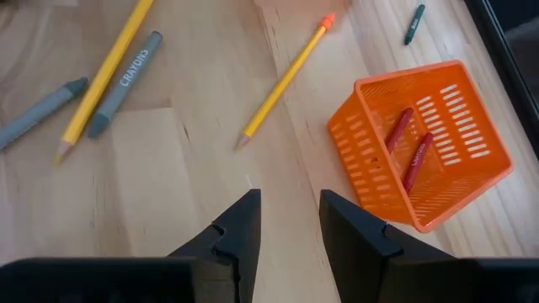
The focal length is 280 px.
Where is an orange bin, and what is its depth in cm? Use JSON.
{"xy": [466, 164], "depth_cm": 27.1}
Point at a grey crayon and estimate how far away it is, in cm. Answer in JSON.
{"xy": [102, 119], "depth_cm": 16.5}
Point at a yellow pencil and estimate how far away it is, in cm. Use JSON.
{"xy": [326, 24], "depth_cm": 27.0}
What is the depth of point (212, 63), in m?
0.213
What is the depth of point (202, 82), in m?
0.205
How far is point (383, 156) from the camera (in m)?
0.185
